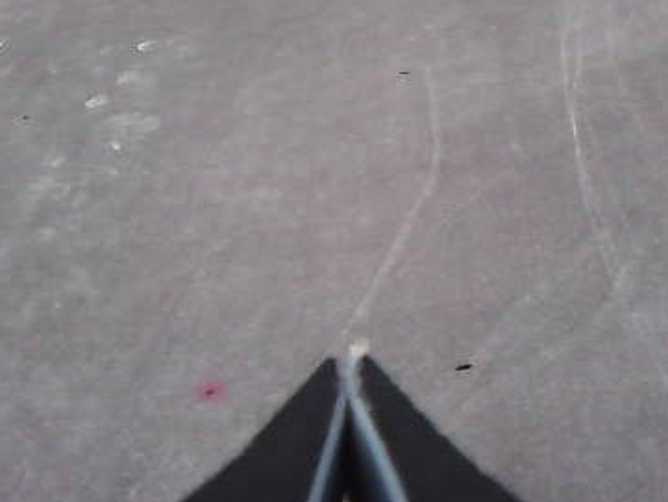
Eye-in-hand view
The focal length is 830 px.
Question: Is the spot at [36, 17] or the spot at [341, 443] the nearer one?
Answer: spot at [341, 443]

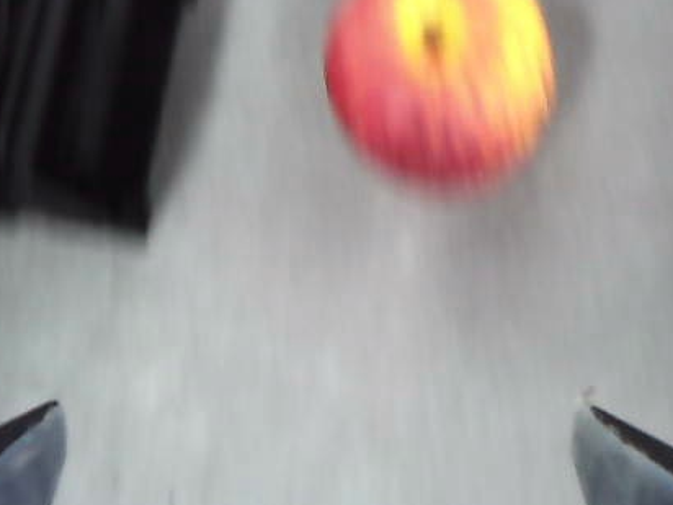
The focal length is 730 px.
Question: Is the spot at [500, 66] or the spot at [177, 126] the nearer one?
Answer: spot at [500, 66]

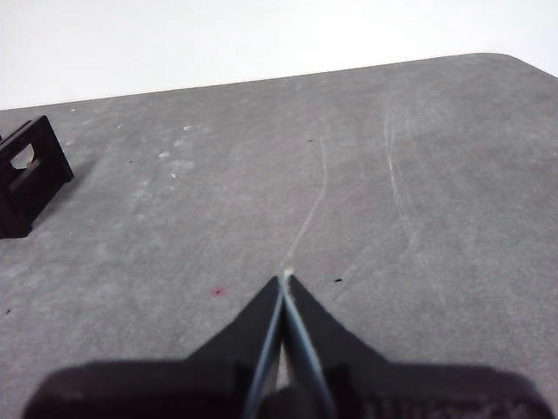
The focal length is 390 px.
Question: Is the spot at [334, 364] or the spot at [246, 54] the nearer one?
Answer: spot at [334, 364]

